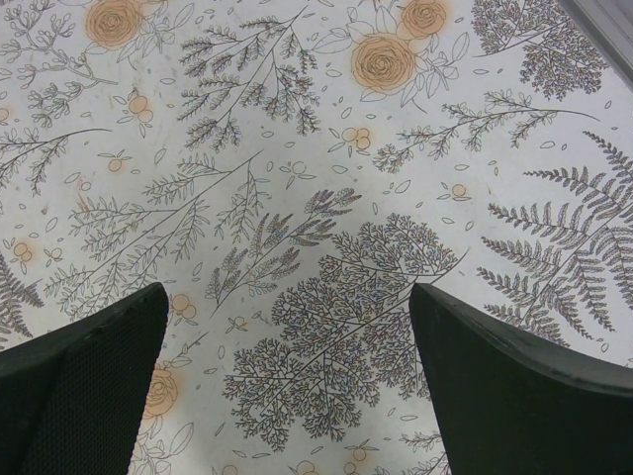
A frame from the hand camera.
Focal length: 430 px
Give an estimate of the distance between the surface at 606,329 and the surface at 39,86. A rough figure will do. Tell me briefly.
About 376 millimeters apart.
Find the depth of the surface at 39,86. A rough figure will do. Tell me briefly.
274 millimeters, roughly.
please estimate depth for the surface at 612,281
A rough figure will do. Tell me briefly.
Looks like 243 millimeters.
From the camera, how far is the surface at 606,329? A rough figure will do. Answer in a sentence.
The depth is 239 millimeters.
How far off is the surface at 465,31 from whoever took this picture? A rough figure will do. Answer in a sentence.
It's roughly 273 millimeters from the lens.
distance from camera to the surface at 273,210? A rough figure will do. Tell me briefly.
Estimated at 255 millimeters.
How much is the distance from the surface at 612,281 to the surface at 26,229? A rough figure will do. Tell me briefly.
Just about 347 millimeters.
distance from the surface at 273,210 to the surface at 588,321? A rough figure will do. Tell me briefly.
Around 186 millimeters.
